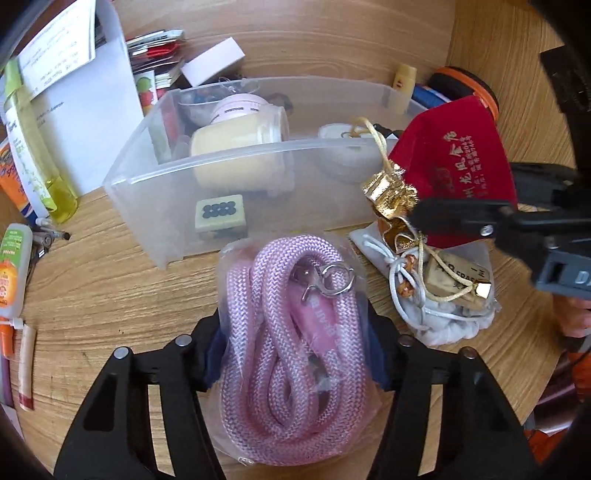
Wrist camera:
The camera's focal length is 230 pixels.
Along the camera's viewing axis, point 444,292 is 0.093 meters out.
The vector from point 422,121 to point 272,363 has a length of 0.139 meters.
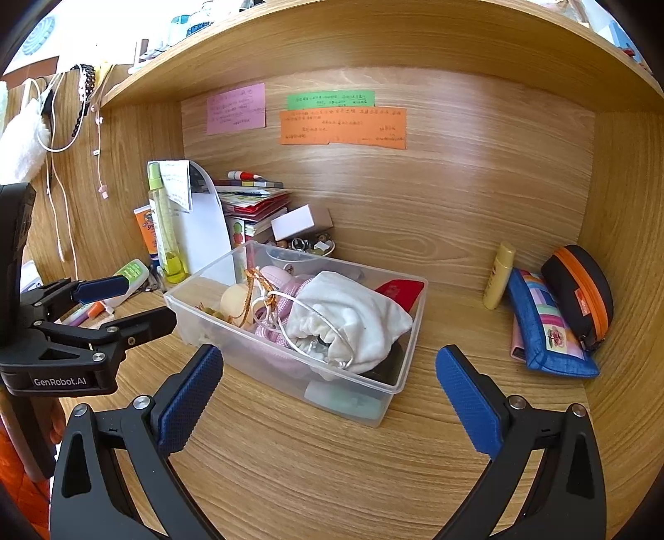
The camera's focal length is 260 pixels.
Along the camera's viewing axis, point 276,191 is 0.378 meters out.
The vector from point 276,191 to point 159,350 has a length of 0.287 meters.
